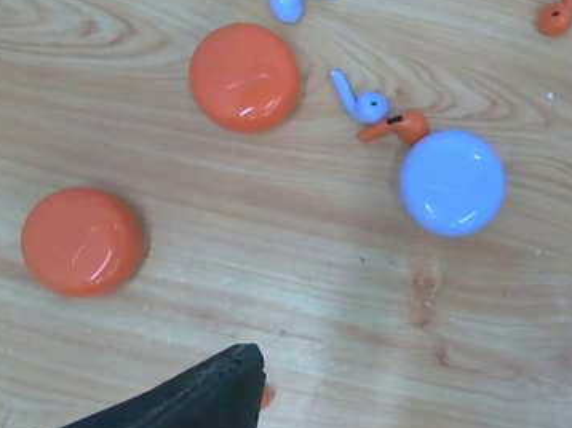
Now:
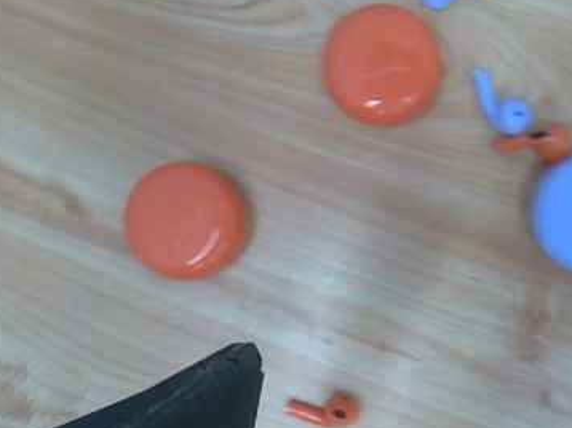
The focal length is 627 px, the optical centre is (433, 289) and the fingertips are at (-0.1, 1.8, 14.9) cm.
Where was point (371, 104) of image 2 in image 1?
[240, 113]
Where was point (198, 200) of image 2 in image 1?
[91, 222]
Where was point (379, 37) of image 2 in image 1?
[239, 53]
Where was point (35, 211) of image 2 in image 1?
out of view
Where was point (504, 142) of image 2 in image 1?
[366, 132]
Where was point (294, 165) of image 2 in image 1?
[179, 179]
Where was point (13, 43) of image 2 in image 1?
out of view
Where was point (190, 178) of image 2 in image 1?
[81, 202]
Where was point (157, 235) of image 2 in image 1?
[55, 259]
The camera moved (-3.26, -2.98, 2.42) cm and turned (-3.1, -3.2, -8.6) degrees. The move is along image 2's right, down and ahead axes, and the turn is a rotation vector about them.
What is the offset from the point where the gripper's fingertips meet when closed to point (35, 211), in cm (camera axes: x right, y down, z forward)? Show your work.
In image 1: out of view, so can't triangulate
Depth: about 27.1 cm
Right of the camera: about -17.4 cm
Down from the camera: about -3.4 cm
From the fingertips = (right, down, depth) - fingertips = (-17.4, -3.4, 27.1) - (-0.1, 1.8, 14.9) = (-17.3, -5.2, 12.2) cm
Is that point where the fingertips would close? no
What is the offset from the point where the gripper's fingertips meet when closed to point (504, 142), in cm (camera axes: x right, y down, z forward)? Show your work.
In image 1: (366, 132)
Lens distortion: small
With the camera's turn undone = (366, 132) rotated by (3.1, 3.2, 8.6) degrees = (427, 90)
Disparity in x = 427 - 504 = -77 px
Pixels from centre = 427 - 433 = -6 px
Depth = (focal length * move right - pixels from centre * move ahead) / disparity = (627 * (-3.26) - (-6) * 2.42) / (-77) = (-2044.02 - (-14.52)) / (-77) = -2029.5 / (-77) = 26.4 cm
Right of the camera = (x - centre x) * depth / focal length = (504 - 433) * 26.4 / 627 = 3.0 cm
Down from the camera = (y - centre y) * depth / focal length = (142 - 289) * 26.4 / 627 = -6.2 cm
From the fingertips = (right, down, depth) - fingertips = (3.0, -6.2, 26.4) - (-0.1, 1.8, 14.9) = (3.1, -8.0, 11.5) cm
Is that point where the fingertips would close? no
